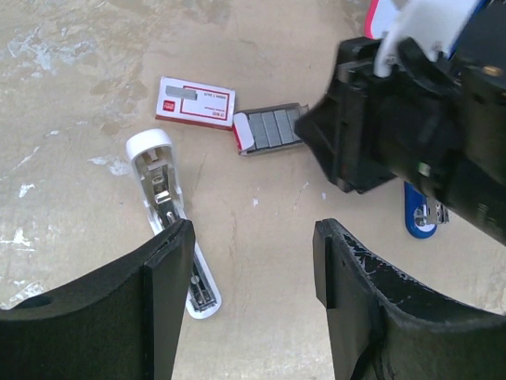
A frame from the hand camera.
the red-and-white box length (cm):
6.6
the red-and-white box - width (cm):
3.7
